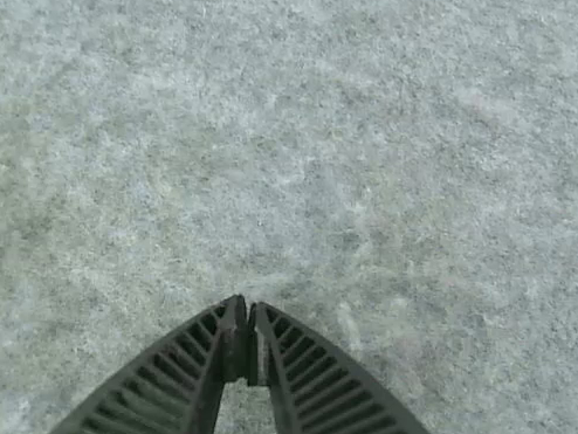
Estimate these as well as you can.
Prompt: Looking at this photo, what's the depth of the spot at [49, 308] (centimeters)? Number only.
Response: 16.0

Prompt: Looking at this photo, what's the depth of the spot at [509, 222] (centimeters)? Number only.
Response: 21.3

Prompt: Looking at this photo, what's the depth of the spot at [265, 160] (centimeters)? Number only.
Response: 19.7

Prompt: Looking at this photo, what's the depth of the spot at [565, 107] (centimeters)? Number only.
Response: 24.4

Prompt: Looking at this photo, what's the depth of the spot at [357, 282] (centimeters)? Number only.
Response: 18.7

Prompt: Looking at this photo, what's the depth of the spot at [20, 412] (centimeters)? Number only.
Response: 14.8

